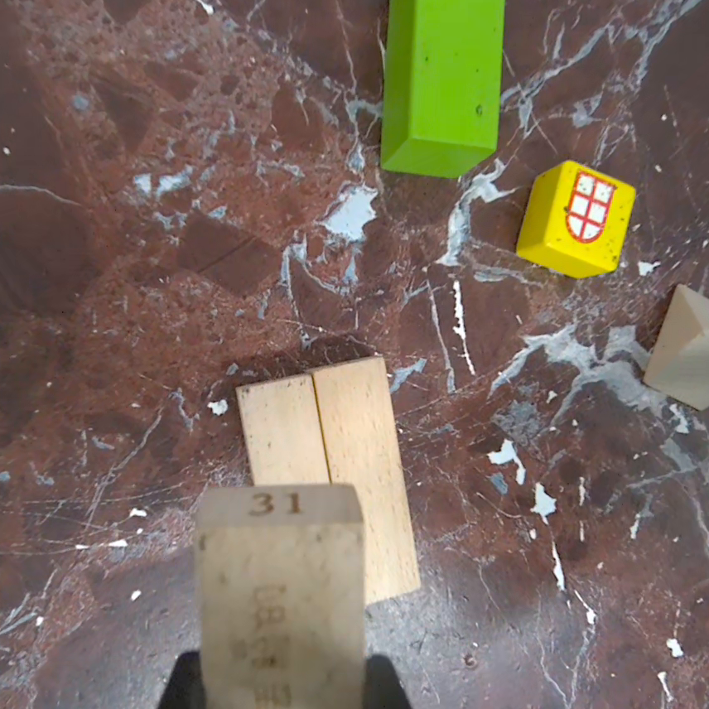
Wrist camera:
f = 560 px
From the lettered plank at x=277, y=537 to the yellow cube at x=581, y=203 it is 0.17 meters.
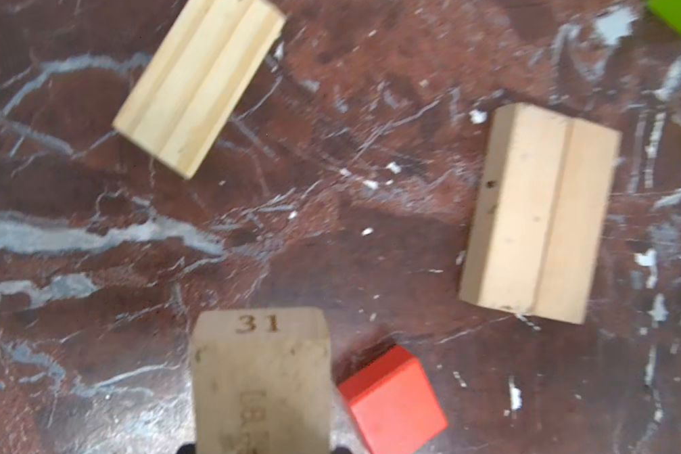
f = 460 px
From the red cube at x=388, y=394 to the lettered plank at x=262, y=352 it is 0.11 meters.
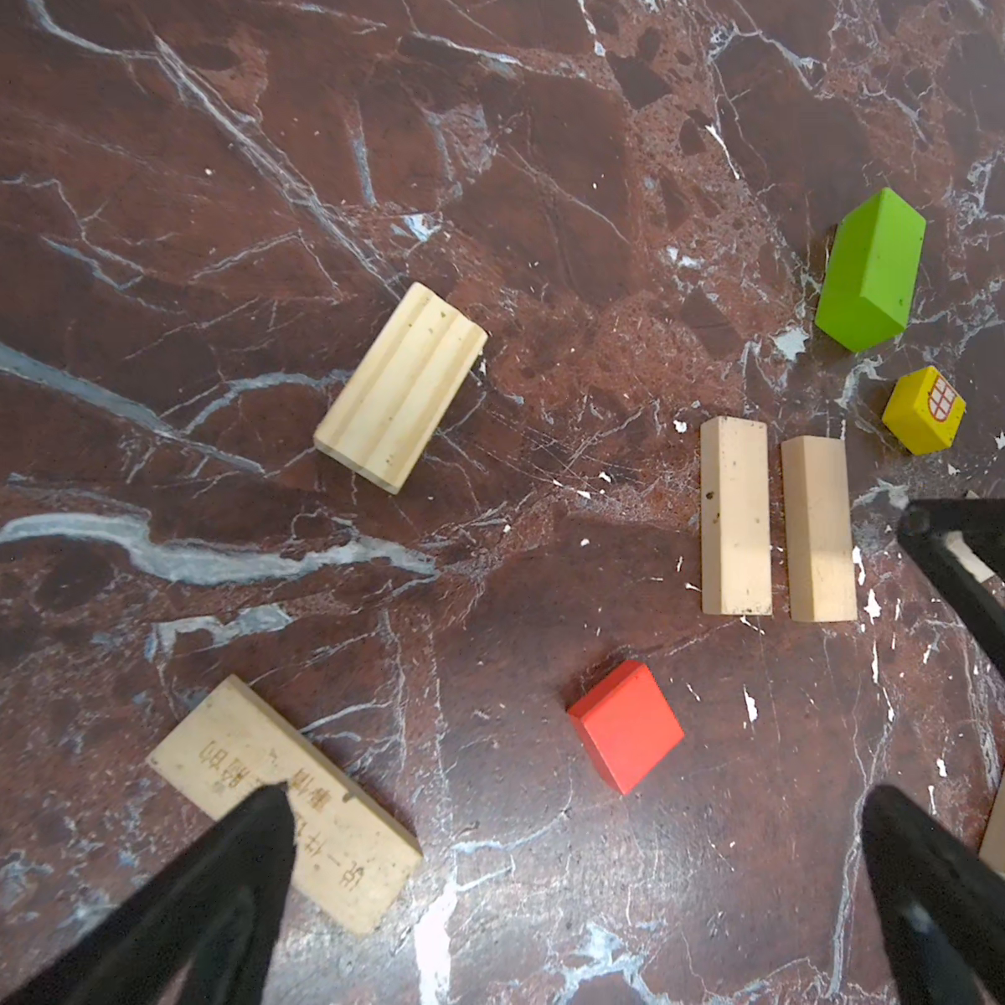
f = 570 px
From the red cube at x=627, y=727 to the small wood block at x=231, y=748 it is 0.12 meters.
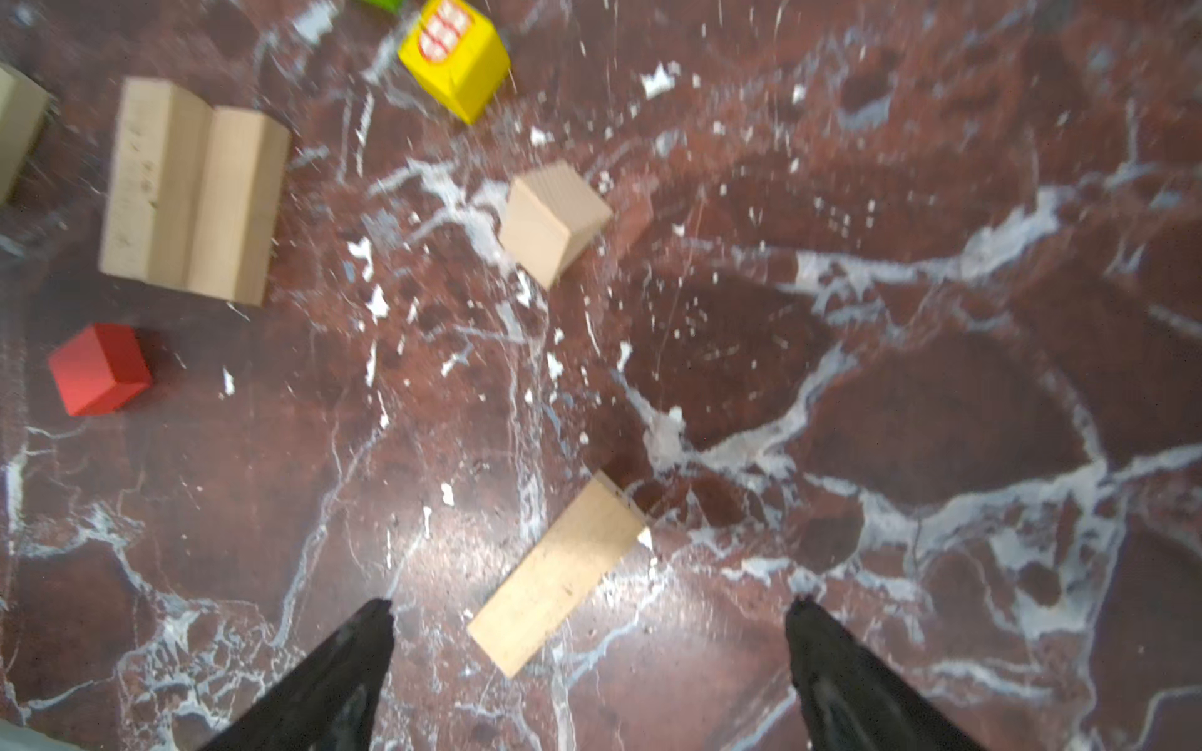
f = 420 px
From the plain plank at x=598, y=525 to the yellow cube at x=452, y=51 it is 0.17 meters.
